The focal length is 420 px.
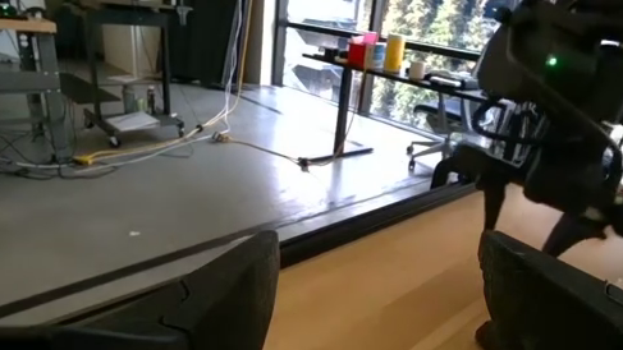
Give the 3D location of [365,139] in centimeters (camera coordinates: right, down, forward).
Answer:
(46.9, -30.4, 356.6)

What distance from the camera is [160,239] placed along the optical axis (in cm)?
194.4

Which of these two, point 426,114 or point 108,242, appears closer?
point 108,242

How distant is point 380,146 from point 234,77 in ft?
6.23

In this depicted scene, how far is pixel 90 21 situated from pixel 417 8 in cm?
249.8

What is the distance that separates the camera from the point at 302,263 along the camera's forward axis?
16.96 inches

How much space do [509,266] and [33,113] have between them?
129.04 inches

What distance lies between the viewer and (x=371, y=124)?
4069 millimetres

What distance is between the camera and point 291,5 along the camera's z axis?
4.45m

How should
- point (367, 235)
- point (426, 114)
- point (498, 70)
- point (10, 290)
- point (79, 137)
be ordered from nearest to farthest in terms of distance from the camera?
point (498, 70), point (367, 235), point (10, 290), point (79, 137), point (426, 114)

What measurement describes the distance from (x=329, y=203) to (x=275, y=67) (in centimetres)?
272.5

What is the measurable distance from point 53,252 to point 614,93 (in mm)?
2019

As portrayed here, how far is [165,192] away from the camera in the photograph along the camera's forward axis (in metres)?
2.39

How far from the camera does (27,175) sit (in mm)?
2431

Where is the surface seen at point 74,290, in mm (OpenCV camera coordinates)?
(-871, 428, 1585)

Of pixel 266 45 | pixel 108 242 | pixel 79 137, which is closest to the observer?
pixel 108 242

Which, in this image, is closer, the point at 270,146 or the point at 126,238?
the point at 126,238

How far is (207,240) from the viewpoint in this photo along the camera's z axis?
1957 mm

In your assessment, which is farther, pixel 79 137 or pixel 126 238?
pixel 79 137

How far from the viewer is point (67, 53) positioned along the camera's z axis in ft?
12.51

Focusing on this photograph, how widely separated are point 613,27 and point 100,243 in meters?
2.00

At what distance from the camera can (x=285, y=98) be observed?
14.994 feet

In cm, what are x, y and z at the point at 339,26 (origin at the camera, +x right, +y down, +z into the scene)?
(28.4, -147.4, 409.8)
